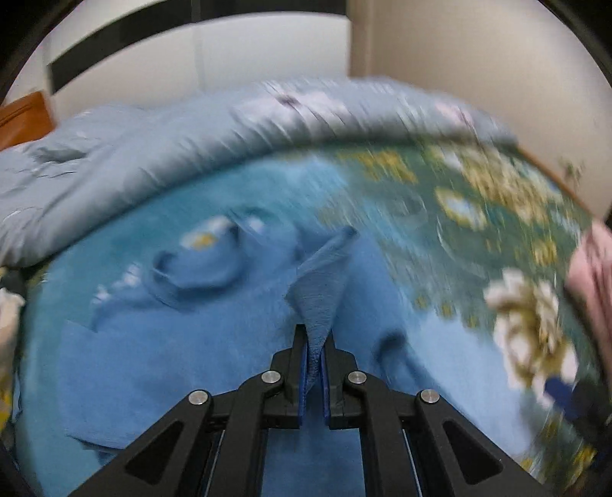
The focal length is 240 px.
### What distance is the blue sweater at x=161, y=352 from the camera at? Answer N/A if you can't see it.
16.4 centimeters

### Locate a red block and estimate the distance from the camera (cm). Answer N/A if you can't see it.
N/A

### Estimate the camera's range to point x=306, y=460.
11.4 centimeters

